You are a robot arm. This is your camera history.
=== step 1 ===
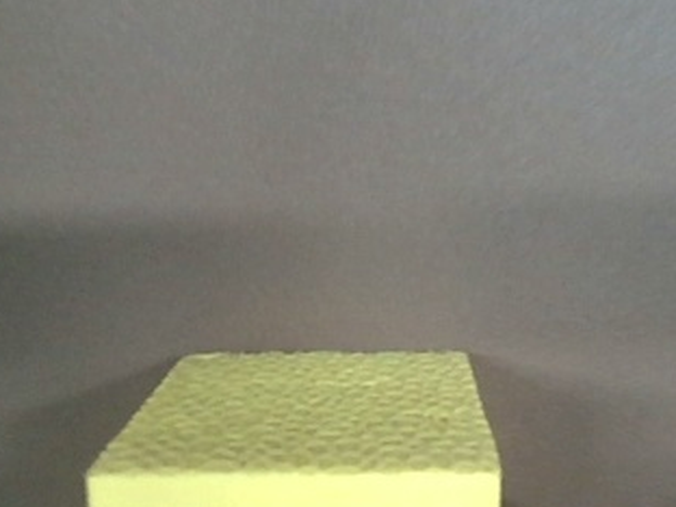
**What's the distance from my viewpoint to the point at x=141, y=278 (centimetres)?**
approximately 17.8 centimetres

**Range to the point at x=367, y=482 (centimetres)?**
approximately 11.8 centimetres

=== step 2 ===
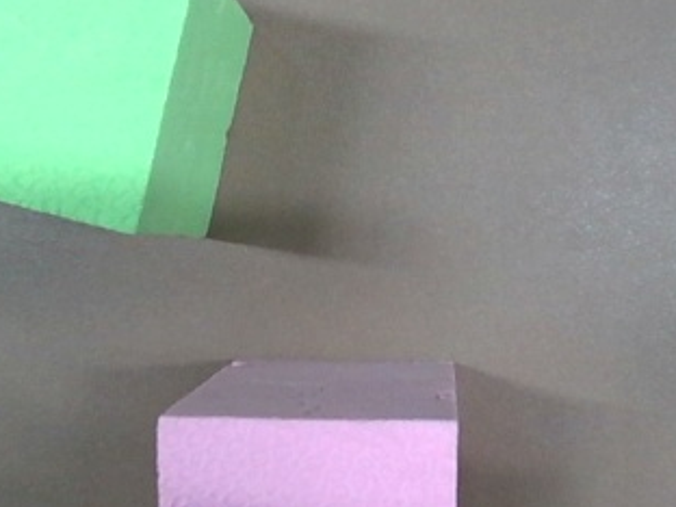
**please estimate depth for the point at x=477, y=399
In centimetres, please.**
approximately 22.4 centimetres

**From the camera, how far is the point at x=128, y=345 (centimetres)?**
approximately 23.4 centimetres

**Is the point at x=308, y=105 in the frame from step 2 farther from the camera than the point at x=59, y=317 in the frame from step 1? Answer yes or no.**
yes

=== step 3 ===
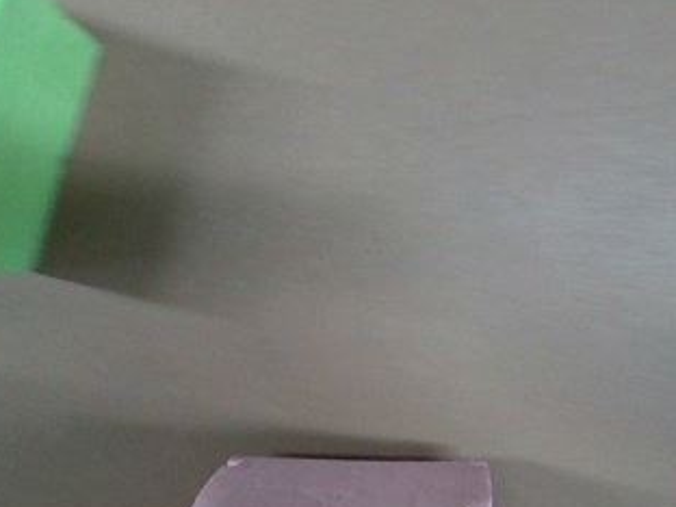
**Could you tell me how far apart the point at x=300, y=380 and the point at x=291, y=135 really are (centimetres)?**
approximately 6.1 centimetres

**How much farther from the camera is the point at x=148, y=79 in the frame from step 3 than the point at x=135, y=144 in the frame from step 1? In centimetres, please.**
3.7 centimetres

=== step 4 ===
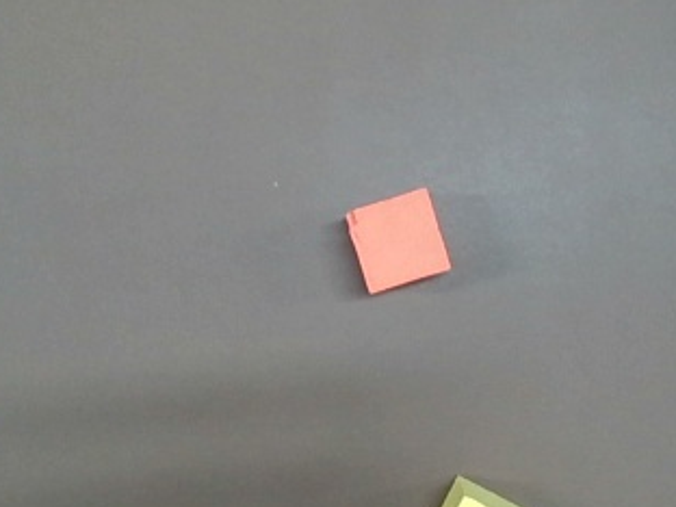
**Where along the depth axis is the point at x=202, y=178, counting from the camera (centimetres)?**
approximately 64.4 centimetres

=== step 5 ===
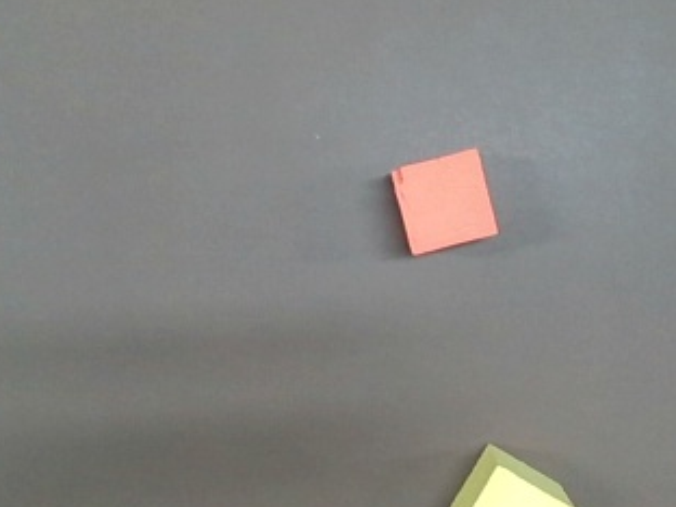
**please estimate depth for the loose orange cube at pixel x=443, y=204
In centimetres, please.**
approximately 55.2 centimetres

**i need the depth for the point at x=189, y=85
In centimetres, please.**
approximately 62.1 centimetres

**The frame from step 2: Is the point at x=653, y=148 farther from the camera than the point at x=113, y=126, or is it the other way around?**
the point at x=653, y=148

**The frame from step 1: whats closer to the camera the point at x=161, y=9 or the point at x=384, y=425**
the point at x=384, y=425

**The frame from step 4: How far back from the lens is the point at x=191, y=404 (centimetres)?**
approximately 64.3 centimetres

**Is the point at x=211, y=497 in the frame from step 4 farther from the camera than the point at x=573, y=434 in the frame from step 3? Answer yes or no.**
yes

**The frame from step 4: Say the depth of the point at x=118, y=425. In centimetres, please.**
approximately 64.6 centimetres

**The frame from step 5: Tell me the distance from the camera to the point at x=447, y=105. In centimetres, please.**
approximately 61.1 centimetres

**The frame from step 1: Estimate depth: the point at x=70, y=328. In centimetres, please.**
approximately 18.1 centimetres

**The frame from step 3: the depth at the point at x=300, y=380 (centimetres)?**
approximately 21.1 centimetres

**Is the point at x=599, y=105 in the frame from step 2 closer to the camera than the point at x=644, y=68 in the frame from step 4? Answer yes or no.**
yes

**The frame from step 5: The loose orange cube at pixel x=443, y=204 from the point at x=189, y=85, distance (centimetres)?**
approximately 21.1 centimetres

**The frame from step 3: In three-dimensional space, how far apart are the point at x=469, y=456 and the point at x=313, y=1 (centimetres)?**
approximately 12.0 centimetres

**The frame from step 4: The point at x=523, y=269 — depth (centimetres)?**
approximately 63.1 centimetres

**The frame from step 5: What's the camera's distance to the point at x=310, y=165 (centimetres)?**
approximately 61.9 centimetres

